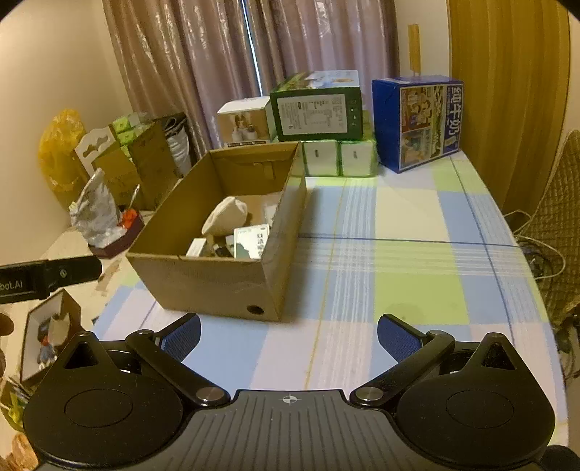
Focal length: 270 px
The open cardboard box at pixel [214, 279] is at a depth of 34 cm.
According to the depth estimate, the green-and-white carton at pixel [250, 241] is 41 cm from the camera.
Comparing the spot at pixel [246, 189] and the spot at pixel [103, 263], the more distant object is the spot at pixel [103, 263].
